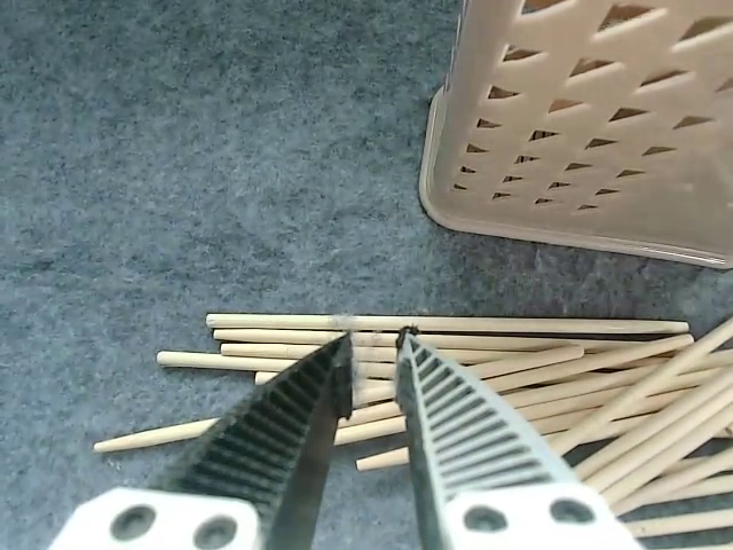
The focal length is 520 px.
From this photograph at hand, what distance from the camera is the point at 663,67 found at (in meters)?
0.110

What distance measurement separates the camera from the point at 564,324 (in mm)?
207

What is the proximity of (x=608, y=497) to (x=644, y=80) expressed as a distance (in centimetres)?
13.9

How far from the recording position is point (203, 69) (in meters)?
0.245

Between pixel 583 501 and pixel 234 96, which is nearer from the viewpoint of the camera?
pixel 583 501

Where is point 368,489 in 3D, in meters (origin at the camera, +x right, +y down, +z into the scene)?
(0.001, 0.082, 0.197)

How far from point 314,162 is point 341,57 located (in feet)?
0.181

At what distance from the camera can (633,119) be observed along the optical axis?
13.1 cm

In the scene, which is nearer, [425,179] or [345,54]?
[425,179]

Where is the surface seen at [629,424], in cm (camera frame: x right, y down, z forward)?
(9.8, 5.6, 19.4)

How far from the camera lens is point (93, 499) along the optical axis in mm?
196

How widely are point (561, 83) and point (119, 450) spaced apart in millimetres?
196

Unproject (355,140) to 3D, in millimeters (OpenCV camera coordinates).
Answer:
(-5, -60, 234)

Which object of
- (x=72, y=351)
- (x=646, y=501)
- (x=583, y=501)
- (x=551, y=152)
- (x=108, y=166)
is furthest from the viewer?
(x=108, y=166)

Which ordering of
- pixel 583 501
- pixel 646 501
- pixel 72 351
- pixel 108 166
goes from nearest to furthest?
pixel 583 501, pixel 646 501, pixel 72 351, pixel 108 166

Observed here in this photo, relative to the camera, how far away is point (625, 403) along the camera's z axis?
190 mm

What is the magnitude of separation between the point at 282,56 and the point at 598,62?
0.560 ft

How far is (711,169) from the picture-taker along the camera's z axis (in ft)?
0.484

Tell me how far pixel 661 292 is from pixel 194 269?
19.5cm

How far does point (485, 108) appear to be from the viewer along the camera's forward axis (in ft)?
0.454

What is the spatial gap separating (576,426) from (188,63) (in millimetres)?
230

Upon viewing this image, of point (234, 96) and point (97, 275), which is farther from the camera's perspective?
point (234, 96)

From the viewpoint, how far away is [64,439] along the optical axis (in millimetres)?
202
